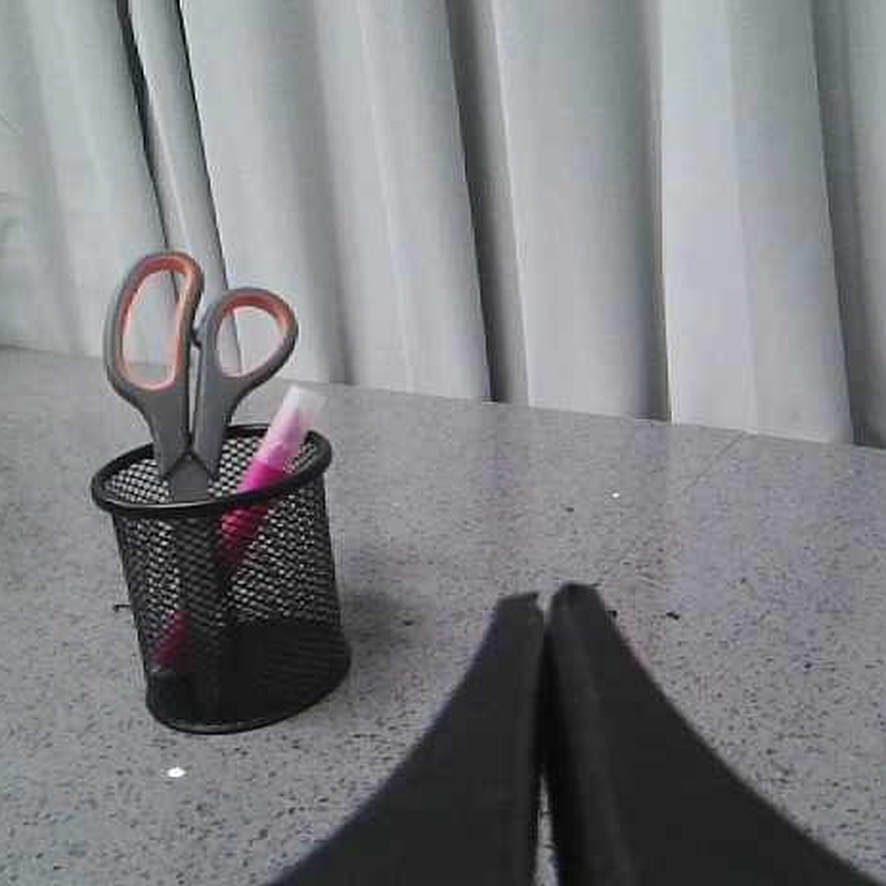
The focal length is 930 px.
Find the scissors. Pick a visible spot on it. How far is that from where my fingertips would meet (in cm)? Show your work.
Where the fingertips would meet: at (556, 661), depth ≈ 11.7 cm
Scissors: at (188, 444), depth ≈ 39.2 cm
Ahead = object depth - fingertip depth = 39.2 - 11.7 = 27.5 cm
Right of the fingertips ≈ -15.2 cm
Down from the fingertips ≈ -1.6 cm
Straight-line distance = √(ahead² + right² + down²) = √(27.5² + (-15.2)² + (-1.6)²) = 31.5 cm
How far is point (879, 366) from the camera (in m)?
0.650
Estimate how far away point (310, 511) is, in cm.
36.4
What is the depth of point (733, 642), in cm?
40.2
